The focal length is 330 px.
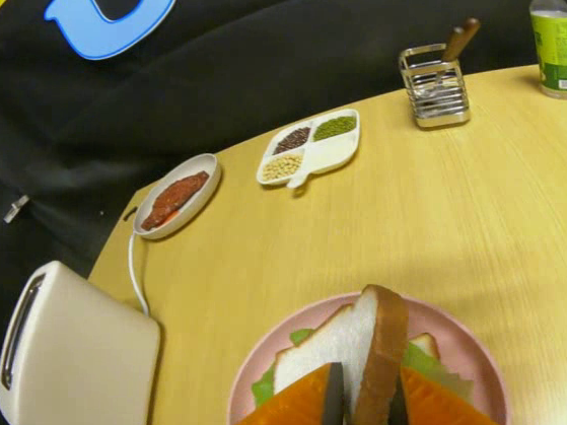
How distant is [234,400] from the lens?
0.692ft

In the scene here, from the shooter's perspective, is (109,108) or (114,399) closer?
(114,399)

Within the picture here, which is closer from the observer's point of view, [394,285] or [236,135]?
[394,285]

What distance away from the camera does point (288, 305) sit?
30.0cm

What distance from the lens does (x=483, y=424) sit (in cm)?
7.0

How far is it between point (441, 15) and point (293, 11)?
263 millimetres

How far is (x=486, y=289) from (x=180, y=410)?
0.315 m

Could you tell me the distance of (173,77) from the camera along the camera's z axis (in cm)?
61.2

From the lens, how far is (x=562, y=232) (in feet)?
0.674

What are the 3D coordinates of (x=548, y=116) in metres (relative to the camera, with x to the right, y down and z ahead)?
(0.326, -0.157, 0.313)

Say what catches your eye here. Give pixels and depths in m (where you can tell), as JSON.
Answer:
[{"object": "pink plate", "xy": [468, 349], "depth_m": 0.171}, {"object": "bread slice", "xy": [361, 349]}]

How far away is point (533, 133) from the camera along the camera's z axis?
0.305 meters

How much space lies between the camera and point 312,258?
0.330 metres

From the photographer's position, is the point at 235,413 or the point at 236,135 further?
the point at 236,135

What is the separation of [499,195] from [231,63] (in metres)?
0.543

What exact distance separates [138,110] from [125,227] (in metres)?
0.295

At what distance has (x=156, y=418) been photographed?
0.272 meters

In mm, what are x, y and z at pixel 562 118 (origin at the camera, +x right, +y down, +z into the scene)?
(339, -153, 297)
